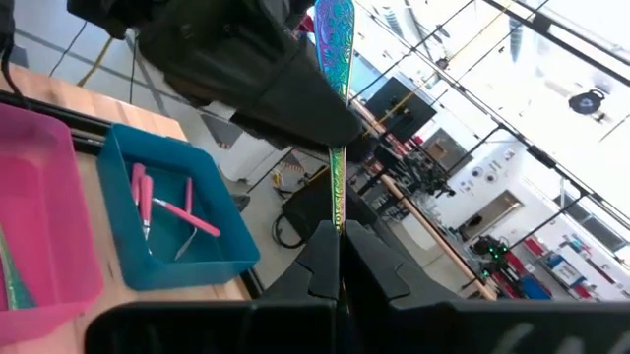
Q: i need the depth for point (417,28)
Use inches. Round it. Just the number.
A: 173
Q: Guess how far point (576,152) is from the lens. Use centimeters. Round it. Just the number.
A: 345
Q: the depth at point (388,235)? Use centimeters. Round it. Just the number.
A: 269
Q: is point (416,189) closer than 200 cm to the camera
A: No.
